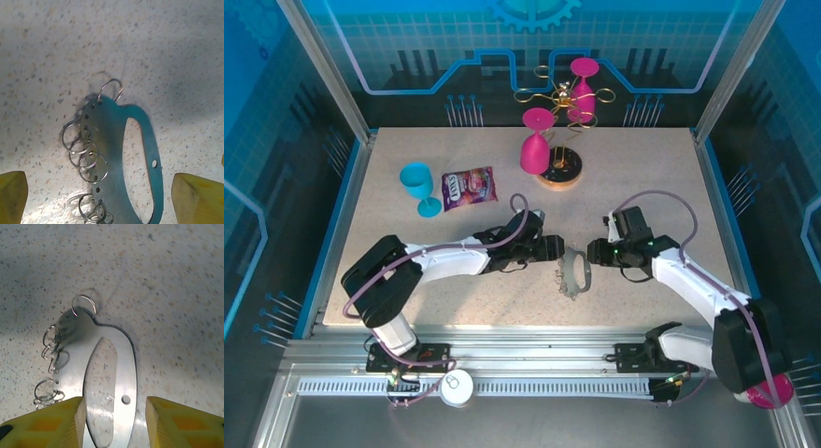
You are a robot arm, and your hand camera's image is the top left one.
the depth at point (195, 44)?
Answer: 26.6 cm
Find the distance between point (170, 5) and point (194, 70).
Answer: 8.1 cm
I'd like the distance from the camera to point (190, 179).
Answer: 8.5 cm
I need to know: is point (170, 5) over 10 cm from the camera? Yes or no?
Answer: yes
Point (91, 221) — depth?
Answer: 16.6 cm
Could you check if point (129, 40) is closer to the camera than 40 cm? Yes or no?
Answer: yes
